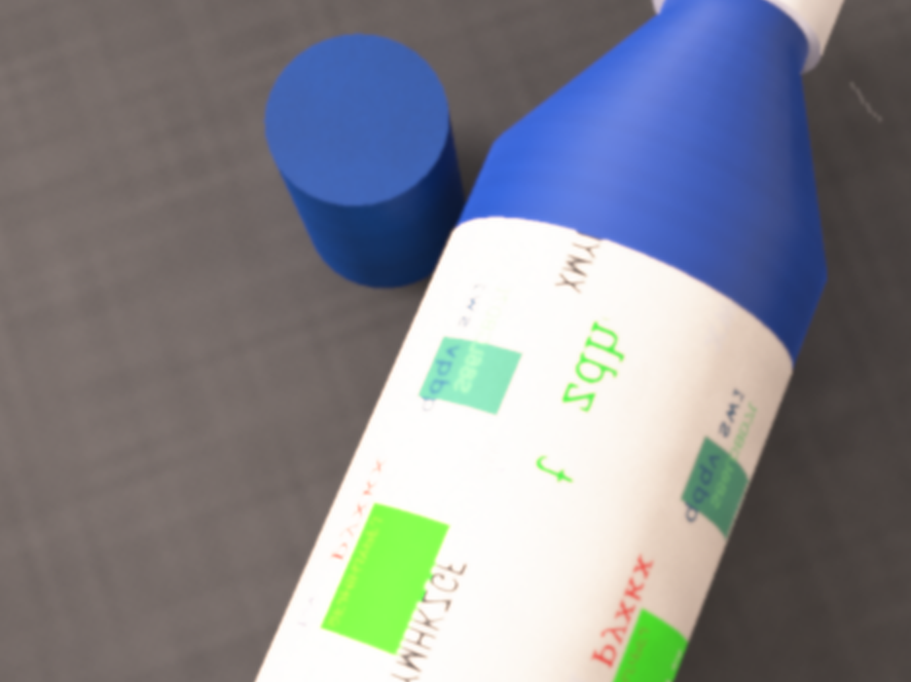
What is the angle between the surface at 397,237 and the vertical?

0°

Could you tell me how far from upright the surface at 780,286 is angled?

39°

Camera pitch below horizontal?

73°

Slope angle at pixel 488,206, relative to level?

53°

